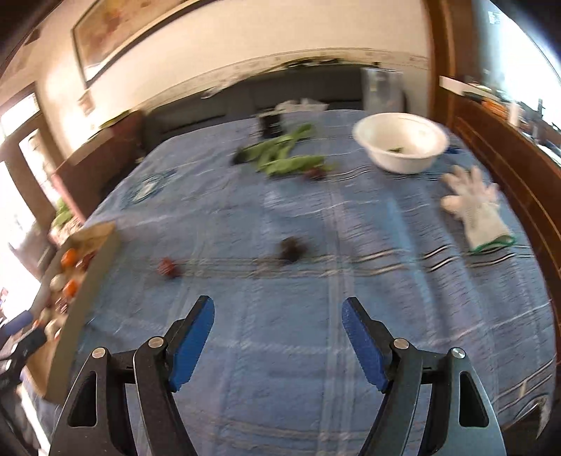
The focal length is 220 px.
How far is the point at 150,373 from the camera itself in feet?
0.172

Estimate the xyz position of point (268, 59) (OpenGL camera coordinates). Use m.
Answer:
(-0.059, 1.206, -1.047)

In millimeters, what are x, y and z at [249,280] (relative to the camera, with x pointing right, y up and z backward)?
(-27, -37, -206)

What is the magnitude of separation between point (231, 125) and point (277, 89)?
2.316ft

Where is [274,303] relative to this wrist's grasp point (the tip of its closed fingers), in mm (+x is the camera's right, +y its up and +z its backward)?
(-3, -18, -56)

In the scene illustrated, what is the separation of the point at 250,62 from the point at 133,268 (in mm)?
1500

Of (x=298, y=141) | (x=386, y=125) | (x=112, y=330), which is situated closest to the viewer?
(x=112, y=330)

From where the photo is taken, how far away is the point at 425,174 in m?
0.262

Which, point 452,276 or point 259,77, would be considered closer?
point 452,276

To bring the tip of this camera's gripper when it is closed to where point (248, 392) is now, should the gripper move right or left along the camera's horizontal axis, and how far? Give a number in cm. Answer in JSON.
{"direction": "left", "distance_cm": 2.3}

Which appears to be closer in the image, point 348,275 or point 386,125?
point 348,275

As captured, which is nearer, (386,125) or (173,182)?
(386,125)

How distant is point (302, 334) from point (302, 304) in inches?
1.09

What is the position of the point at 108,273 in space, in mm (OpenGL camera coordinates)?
(-259, -48, -253)

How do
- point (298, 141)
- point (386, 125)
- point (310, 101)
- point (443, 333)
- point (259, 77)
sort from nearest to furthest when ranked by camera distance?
point (443, 333) → point (386, 125) → point (298, 141) → point (310, 101) → point (259, 77)

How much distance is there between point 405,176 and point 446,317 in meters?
0.213

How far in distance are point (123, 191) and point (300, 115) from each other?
0.504 m

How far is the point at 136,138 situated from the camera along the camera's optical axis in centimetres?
135.3

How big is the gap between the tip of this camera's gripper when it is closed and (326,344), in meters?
0.061

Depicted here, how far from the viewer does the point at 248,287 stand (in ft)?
0.660

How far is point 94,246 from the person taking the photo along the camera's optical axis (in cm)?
30.3

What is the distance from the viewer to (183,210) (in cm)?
30.7

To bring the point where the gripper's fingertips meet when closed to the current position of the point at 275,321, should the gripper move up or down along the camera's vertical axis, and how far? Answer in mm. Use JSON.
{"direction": "down", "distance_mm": 31}

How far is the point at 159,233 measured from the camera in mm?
279

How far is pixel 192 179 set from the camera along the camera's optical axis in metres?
0.378

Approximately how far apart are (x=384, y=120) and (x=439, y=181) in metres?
0.142

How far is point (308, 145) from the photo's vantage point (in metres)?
0.376
